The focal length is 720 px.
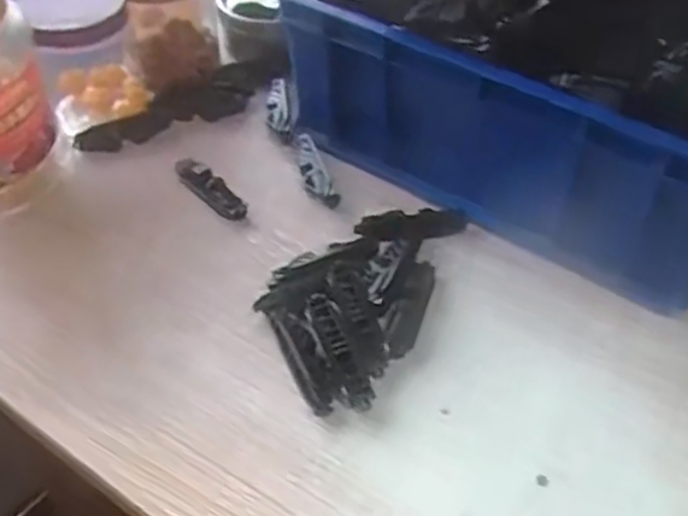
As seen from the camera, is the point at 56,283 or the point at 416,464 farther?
the point at 56,283

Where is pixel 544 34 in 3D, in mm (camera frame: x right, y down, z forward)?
(117, -131, 423)

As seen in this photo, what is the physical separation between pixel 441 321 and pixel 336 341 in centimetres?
7.5

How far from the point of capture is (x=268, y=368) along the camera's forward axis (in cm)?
44.5

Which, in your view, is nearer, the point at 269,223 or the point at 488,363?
the point at 488,363

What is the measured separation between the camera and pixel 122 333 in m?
0.475

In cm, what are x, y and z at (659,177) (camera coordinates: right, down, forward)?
(18.0, -4.6, 41.2)

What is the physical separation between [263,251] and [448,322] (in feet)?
0.466

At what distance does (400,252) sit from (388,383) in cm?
10.5

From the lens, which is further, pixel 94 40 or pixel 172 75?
pixel 172 75

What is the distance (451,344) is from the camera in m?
0.457

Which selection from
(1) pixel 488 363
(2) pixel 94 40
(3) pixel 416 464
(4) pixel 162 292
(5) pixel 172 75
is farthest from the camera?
(5) pixel 172 75

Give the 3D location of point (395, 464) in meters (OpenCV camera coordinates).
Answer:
(0.029, 0.115, 0.404)

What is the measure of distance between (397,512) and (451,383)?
88mm

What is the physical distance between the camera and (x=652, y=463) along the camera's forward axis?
404mm

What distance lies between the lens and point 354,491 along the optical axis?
39.3 cm

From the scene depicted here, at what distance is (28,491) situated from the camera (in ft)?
3.578

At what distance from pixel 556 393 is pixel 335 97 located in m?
0.267

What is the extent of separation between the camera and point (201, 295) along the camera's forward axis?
0.491 metres

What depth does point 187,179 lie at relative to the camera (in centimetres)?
55.7

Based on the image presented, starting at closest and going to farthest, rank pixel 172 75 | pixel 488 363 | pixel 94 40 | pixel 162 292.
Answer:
pixel 488 363, pixel 162 292, pixel 94 40, pixel 172 75

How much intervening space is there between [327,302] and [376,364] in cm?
5.1

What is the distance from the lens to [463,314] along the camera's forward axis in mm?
474
